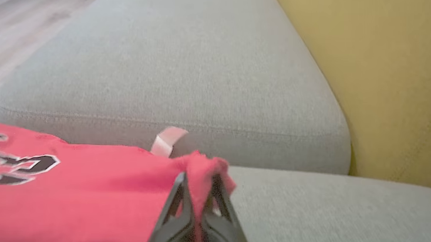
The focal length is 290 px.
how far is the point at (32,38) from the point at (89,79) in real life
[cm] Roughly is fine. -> 125 centimeters
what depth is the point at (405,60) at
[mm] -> 393 millimeters
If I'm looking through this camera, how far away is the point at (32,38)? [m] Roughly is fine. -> 1.39 meters
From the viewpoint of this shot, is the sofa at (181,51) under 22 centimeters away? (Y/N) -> N
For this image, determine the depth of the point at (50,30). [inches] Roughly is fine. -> 59 inches
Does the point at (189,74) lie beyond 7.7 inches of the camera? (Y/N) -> Y
